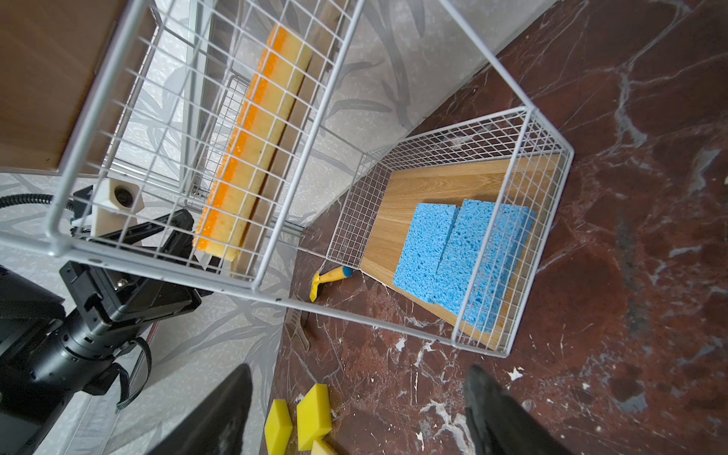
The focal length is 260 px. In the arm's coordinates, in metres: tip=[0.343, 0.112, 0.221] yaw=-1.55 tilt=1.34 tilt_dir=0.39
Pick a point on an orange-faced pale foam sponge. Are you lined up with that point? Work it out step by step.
Orange-faced pale foam sponge: pixel (231, 200)
Going straight down, the gripper lands at: (596, 407)
Error right in the image ≈ -0.019 m
Error up in the image ≈ 0.069 m
Image right, in the arm's axes = (cos(yaw), sin(yaw)) = (cos(-1.55), sin(-1.55)) = (0.021, -1.000)
Image up, in the arm's axes = (-sin(yaw), cos(yaw)) = (1.000, 0.021)
Move = error right · image right + error up · image up = -0.019 · (0.021, -1.000) + 0.069 · (1.000, 0.021) = (0.069, 0.020) m
Target = tip + move = (0.343, 0.112) + (0.069, 0.020) = (0.412, 0.132) m
Length of the move = √(0.069² + 0.020²) = 0.072 m
Lined up (within 0.02 m)? 0.072 ≥ 0.02, so no
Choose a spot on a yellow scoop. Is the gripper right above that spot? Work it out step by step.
Yellow scoop: pixel (342, 272)
Going straight down, the gripper lands at: (596, 407)
Error right in the image ≈ -0.317 m
Error up in the image ≈ 0.247 m
Image right, in the arm's axes = (cos(yaw), sin(yaw)) = (cos(-1.55), sin(-1.55)) = (0.021, -1.000)
Image up, in the arm's axes = (-sin(yaw), cos(yaw)) = (1.000, 0.021)
Move = error right · image right + error up · image up = -0.317 · (0.021, -1.000) + 0.247 · (1.000, 0.021) = (0.240, 0.322) m
Target = tip + move = (0.343, 0.112) + (0.240, 0.322) = (0.583, 0.434) m
Length of the move = √(0.240² + 0.322²) = 0.402 m
Lined up (within 0.02 m)? 0.402 ≥ 0.02, so no
